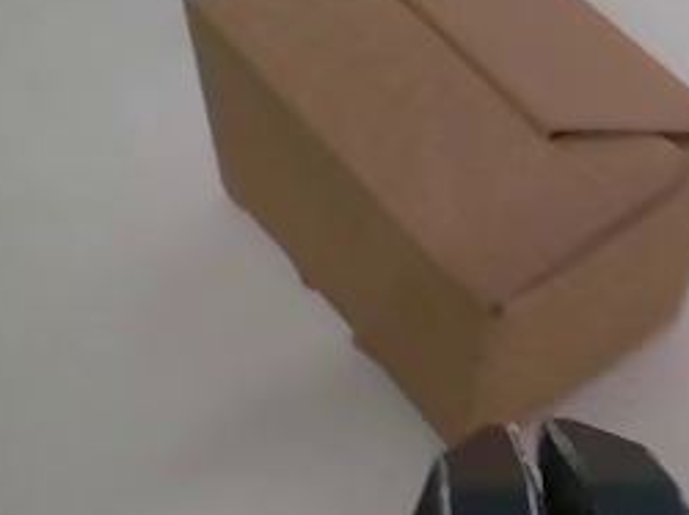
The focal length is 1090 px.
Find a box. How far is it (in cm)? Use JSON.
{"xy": [469, 158], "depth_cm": 19.3}
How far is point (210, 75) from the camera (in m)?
0.22
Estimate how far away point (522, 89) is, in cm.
20.1
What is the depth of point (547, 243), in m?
0.18
